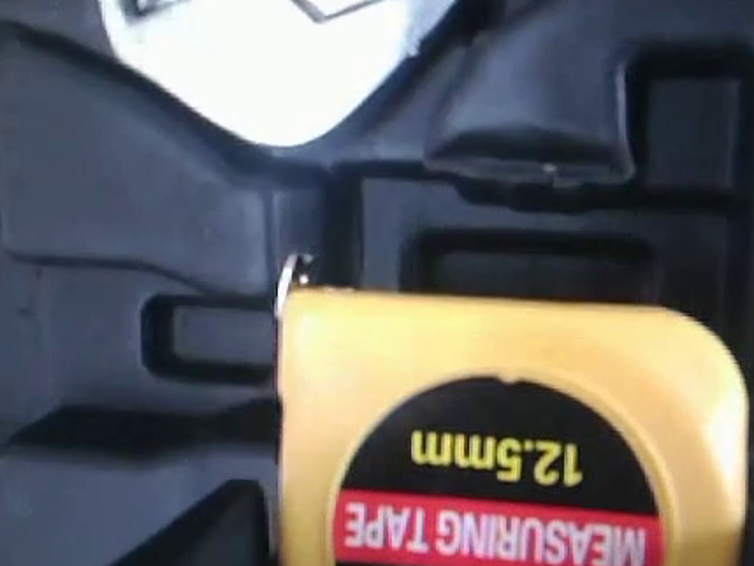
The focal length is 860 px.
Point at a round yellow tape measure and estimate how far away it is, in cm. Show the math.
Location: (514, 477)
Edge pixels: (281, 516), (739, 544)
Size in pixels = sqrt((739 - 281)**2 + (544 - 516)**2) = 459 px
Real size ~ 5.6 cm
Distance = focal length * real size / size in pixels = 860 * 5.6 / 459 = 10.5 cm
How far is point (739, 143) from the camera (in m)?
0.126
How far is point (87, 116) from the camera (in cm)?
14.4
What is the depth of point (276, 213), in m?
0.142
